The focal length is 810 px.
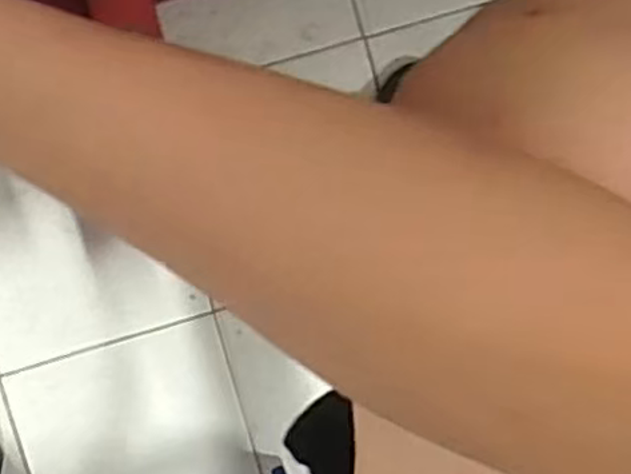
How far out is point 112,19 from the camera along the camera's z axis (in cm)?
49.2

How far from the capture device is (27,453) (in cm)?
70.4

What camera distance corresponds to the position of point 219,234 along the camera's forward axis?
0.207 meters

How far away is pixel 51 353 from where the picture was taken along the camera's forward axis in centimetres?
70.4

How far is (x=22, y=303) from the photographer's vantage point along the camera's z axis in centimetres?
69.5

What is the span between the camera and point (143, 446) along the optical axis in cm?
72.3

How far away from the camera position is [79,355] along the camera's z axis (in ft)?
2.330

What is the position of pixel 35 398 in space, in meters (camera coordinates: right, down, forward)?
(-0.254, 0.146, 0.703)

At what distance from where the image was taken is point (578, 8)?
0.815 feet

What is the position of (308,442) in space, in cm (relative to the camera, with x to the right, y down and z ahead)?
(-0.5, 9.8, 38.9)

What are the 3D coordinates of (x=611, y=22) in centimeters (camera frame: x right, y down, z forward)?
(8.2, -6.1, 24.5)

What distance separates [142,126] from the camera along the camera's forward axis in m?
0.204
